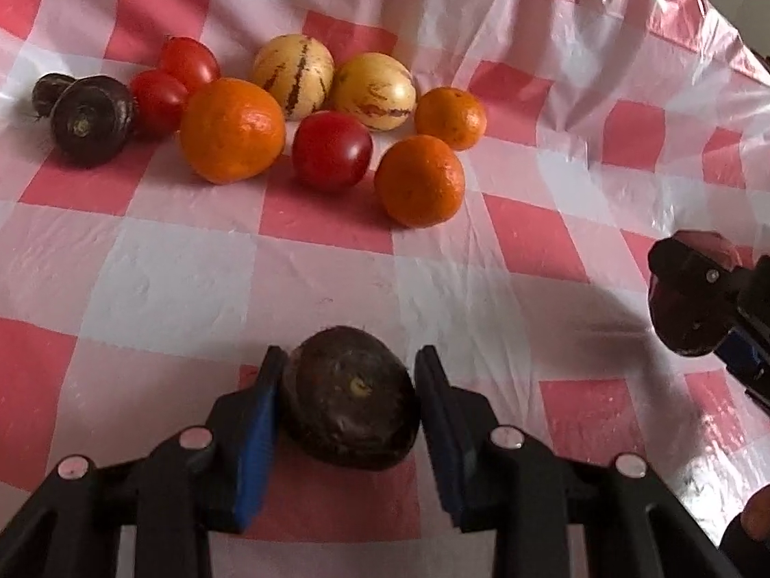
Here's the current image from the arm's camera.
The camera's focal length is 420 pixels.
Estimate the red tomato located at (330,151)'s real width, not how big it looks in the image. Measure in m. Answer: 0.034 metres
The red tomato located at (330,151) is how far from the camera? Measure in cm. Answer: 17.2 centimetres
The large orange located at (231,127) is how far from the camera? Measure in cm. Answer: 15.0 centimetres
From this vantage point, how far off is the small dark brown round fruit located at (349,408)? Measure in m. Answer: 0.096 metres
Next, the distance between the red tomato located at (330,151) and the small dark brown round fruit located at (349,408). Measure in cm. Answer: 11.1 centimetres
